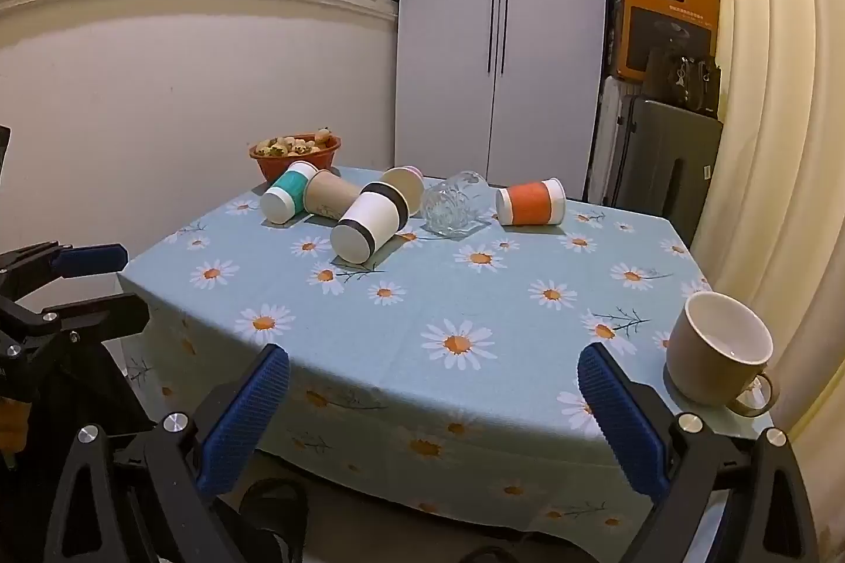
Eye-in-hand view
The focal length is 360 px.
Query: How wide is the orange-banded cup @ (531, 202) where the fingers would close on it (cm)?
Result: 6.4 cm.
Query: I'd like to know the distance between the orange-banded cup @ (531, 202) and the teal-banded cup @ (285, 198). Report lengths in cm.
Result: 35.4 cm.
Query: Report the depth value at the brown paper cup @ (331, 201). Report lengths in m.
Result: 0.494 m.
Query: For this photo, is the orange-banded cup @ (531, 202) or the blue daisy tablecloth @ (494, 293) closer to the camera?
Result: The blue daisy tablecloth.
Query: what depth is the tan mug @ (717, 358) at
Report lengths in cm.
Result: 19.9 cm.
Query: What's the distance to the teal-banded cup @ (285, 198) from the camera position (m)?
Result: 0.486 m.
